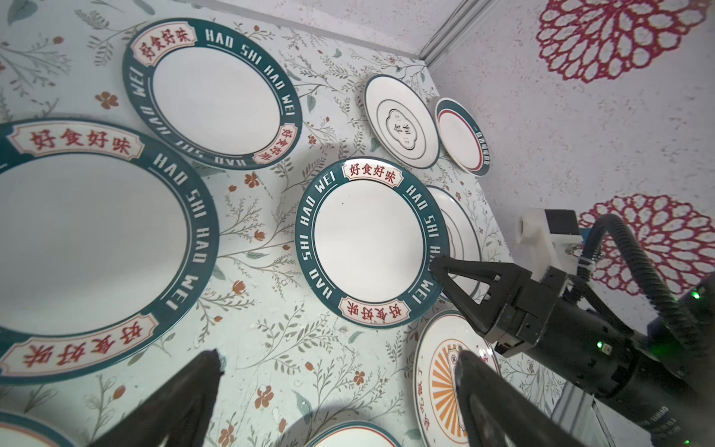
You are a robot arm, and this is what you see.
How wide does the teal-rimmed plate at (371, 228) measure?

I'd put it at 6.8 inches.

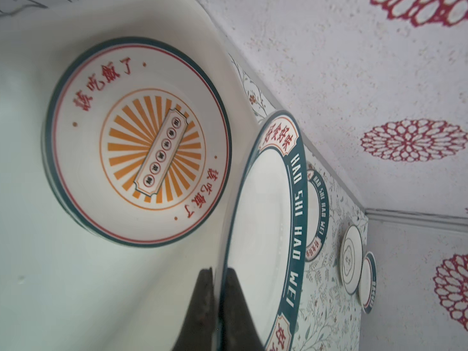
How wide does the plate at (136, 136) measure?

I'd put it at 6.9 inches.

